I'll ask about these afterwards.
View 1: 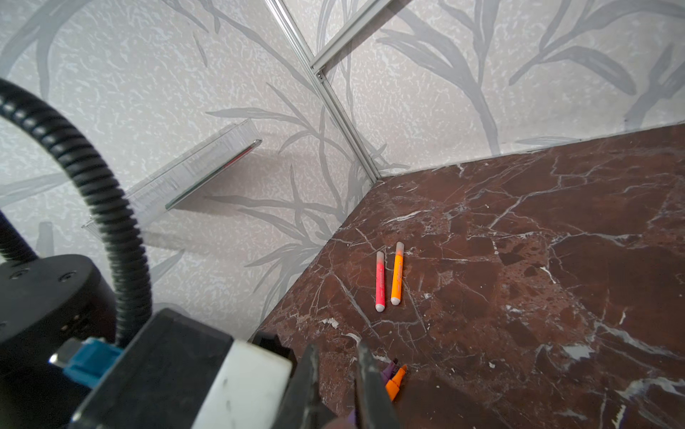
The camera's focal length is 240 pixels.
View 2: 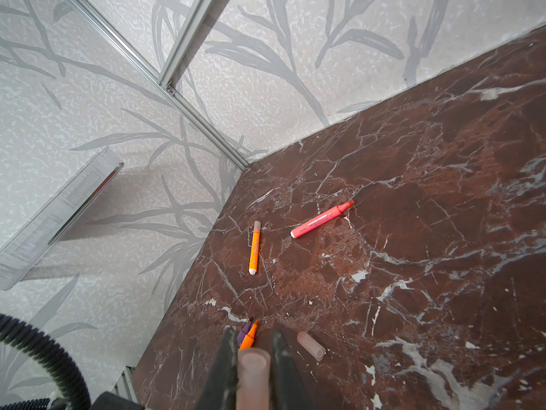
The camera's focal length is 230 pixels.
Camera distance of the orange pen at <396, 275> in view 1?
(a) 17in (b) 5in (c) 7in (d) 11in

a

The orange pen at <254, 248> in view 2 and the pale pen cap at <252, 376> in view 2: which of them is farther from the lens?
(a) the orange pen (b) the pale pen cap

a

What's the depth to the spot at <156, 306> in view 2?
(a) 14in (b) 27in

b

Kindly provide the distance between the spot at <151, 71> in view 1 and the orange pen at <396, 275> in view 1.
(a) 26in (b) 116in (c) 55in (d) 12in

a

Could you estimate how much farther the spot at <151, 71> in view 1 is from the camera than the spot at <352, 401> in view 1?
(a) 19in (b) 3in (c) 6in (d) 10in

a

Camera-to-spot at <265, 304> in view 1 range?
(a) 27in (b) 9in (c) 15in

a

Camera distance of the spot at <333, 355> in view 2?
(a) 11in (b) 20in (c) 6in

a

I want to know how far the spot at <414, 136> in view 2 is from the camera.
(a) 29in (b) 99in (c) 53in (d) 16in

d

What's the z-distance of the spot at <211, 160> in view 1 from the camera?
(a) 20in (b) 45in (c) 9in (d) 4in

a

